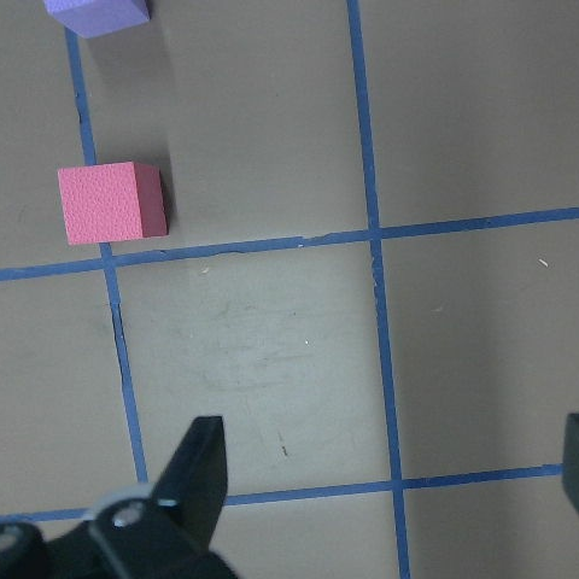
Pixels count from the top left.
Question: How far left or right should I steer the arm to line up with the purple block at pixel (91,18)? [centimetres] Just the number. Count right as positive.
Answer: -22.5

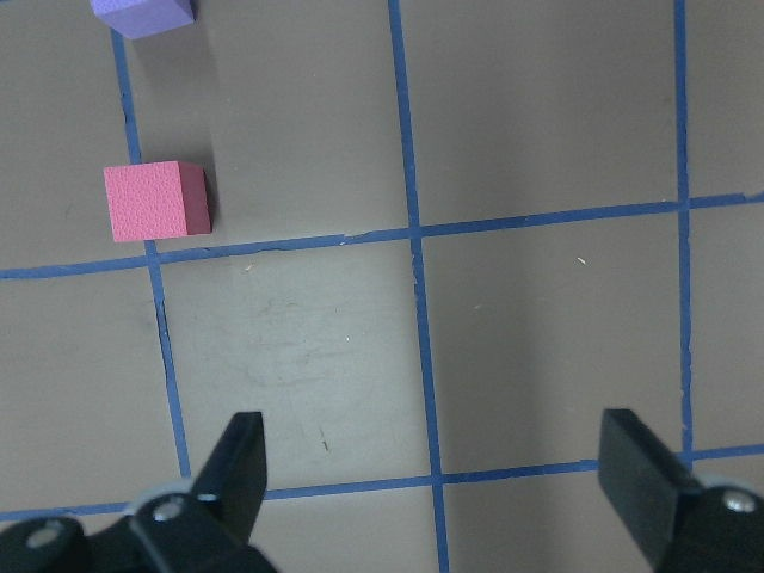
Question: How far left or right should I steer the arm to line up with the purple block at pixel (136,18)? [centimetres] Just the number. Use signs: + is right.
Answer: -22.1

